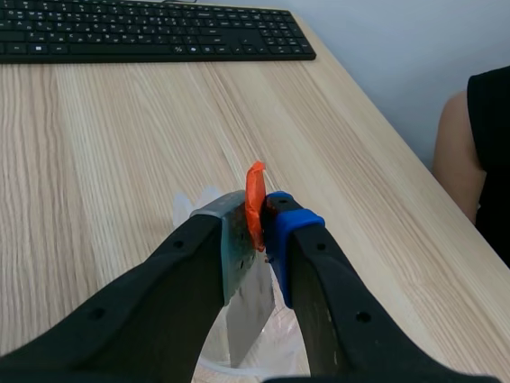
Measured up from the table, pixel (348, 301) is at 21.7 centimetres.
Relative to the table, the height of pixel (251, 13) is 1.8 centimetres.
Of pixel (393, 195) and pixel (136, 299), pixel (393, 195) is lower.
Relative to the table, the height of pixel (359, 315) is 21.8 centimetres.
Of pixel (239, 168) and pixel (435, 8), pixel (435, 8) is higher.
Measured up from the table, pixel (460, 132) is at 1.9 centimetres.
